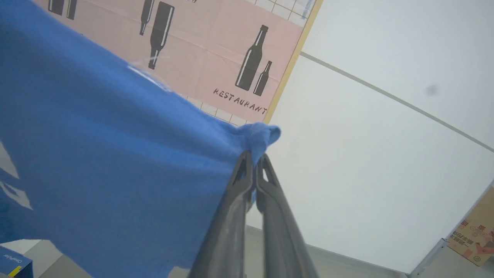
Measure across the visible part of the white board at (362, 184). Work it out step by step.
Physical size ≈ 70.3 cm
Opposite edges: (330, 251), (402, 105)
Size in pixels = √((402 − 330)² + (251 − 105)²) = 163 px
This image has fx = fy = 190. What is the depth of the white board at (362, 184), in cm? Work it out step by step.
Distance from the camera = focal length × physical size / size in pixels = 190 × 70.3 / 163 = 81.9 cm
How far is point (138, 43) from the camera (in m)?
0.475
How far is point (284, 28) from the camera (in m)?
0.457
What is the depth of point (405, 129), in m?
0.695
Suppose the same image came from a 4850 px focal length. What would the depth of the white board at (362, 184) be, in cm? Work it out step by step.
Distance from the camera = focal length × physical size / size in pixels = 4850 × 70.3 / 163 = 2091.7 cm
